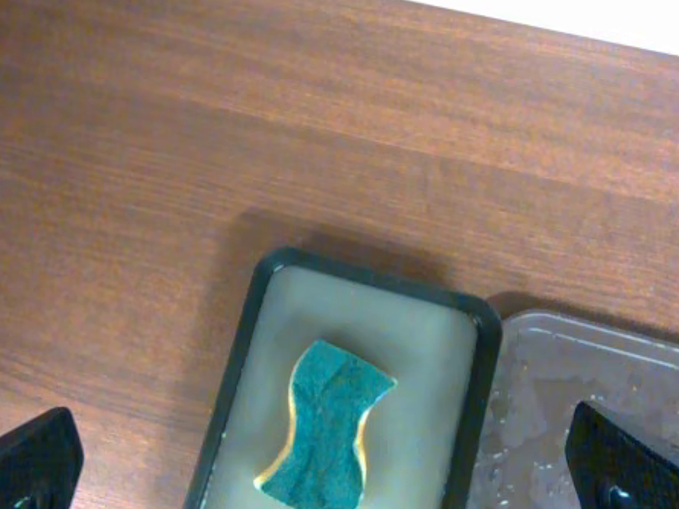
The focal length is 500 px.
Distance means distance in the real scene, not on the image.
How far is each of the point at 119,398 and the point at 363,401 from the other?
19.3 centimetres

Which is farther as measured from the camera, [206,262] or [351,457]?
[206,262]

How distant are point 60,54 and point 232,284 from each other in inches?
10.85

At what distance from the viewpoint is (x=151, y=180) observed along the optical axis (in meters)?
0.427

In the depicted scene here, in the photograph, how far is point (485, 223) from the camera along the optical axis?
42.8 centimetres

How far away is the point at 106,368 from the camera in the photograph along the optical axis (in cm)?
39.0

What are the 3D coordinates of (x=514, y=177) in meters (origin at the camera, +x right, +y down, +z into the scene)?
(0.153, -0.067, 0.438)

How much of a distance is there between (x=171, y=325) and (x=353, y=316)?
148mm

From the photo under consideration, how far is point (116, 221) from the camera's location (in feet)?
1.370

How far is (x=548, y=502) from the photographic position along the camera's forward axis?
377mm

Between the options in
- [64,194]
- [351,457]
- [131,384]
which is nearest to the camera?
[351,457]

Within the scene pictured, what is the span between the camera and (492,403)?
39.2cm

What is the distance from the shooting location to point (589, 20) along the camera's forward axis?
45.5cm

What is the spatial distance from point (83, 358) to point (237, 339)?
0.427ft

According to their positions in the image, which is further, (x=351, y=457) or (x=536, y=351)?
(x=536, y=351)

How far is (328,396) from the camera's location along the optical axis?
359mm

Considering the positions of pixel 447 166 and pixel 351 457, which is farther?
pixel 447 166

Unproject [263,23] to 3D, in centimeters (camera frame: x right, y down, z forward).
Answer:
(-7.2, -21.8, 46.5)

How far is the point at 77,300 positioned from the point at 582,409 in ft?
1.324

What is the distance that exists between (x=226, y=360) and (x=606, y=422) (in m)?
0.344

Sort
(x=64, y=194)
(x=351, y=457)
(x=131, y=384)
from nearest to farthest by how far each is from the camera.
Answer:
(x=351, y=457) → (x=131, y=384) → (x=64, y=194)

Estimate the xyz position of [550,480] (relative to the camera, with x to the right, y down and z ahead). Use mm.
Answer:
(161, 174, 381)

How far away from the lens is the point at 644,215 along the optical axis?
0.434 m
